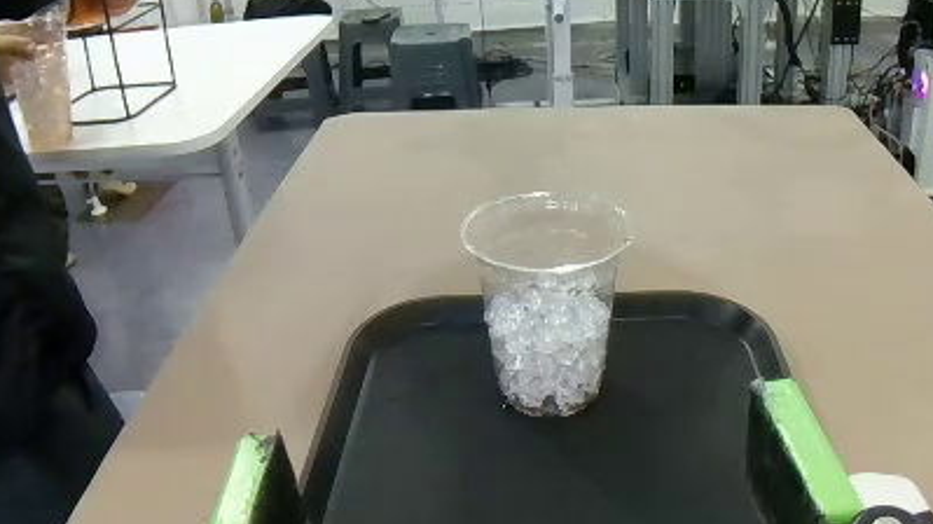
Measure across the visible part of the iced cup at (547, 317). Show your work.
True span: about 12.5 cm
Edge pixels: (547, 192), (547, 415)
Span in pixels = 415 - 192 = 223 px
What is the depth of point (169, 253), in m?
2.515
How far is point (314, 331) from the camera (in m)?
0.549
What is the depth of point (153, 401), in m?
0.480
